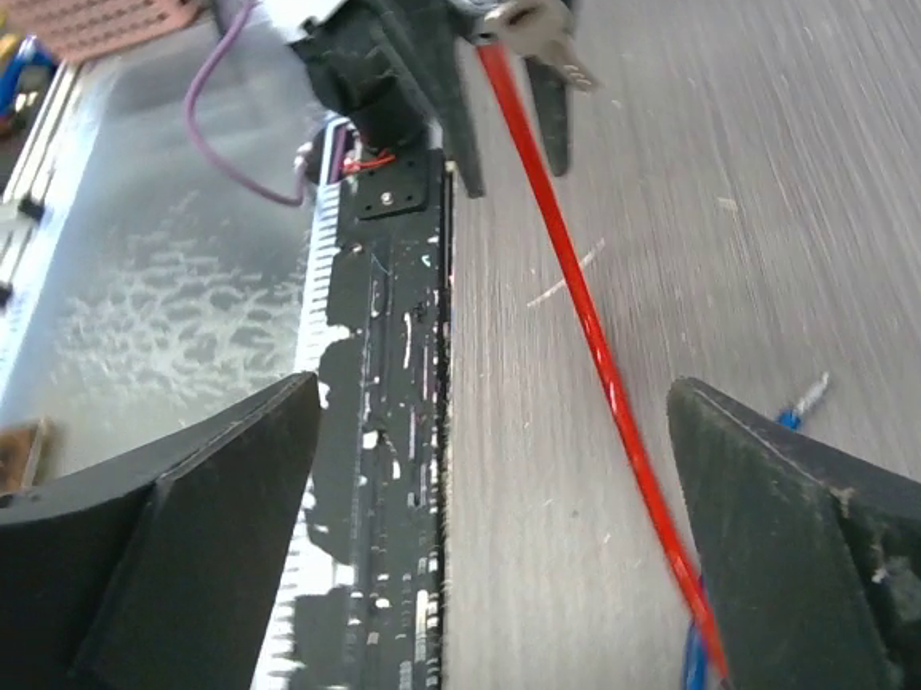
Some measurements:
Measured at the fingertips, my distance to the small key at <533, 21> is 10 cm.
